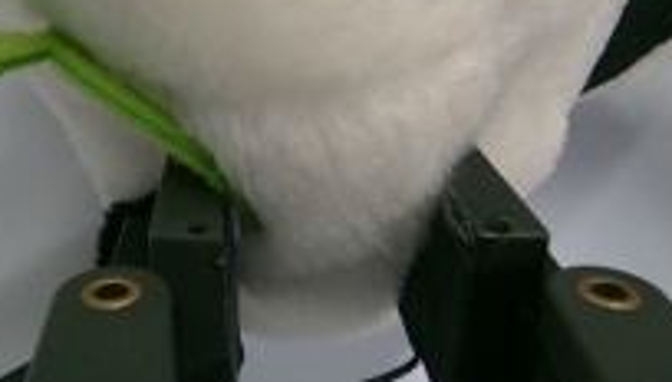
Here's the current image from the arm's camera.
- What's the camera's distance to the spot at pixel <413, 370>? Answer in centimeters. Just the number.
= 17.4
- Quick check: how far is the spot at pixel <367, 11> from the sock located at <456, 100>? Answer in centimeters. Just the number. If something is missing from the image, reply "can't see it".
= can't see it
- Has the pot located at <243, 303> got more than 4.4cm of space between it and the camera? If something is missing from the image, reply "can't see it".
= can't see it
